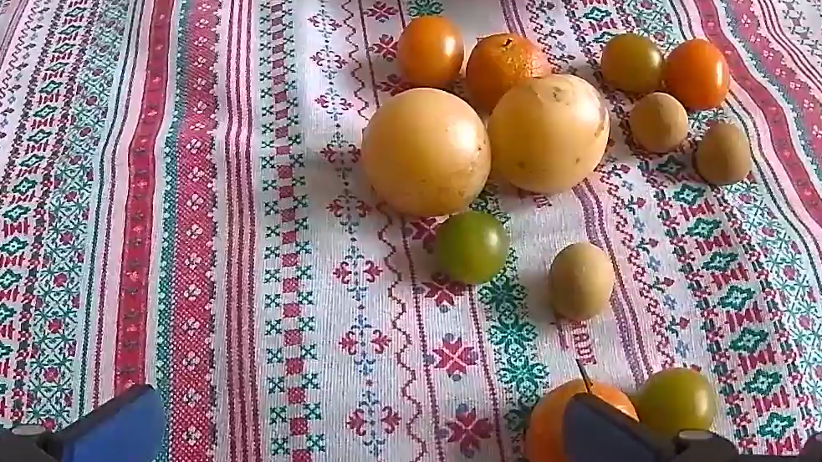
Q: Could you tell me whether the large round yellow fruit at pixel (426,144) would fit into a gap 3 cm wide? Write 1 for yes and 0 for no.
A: 0
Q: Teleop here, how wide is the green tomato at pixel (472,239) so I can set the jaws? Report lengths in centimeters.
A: 2.8 cm.
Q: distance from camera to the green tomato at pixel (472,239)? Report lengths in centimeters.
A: 23.0 cm.
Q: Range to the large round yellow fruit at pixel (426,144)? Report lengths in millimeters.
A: 228 mm.
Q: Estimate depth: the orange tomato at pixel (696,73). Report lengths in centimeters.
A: 25.8 cm.
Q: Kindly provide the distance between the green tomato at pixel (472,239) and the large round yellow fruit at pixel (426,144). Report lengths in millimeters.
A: 39 mm.
